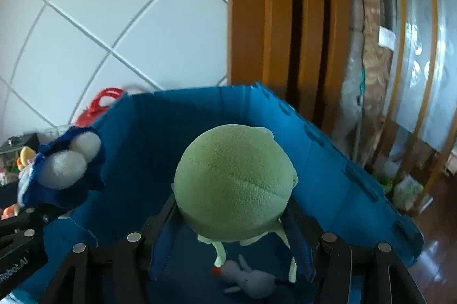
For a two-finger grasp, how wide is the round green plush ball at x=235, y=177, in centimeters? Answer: Best guess: 6.2 centimeters.
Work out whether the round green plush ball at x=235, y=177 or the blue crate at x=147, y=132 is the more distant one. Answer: The blue crate is deeper.
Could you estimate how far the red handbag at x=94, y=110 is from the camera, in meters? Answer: 0.558 meters from the camera.
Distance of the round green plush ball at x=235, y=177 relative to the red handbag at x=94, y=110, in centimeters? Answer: My estimate is 67.9 centimeters.
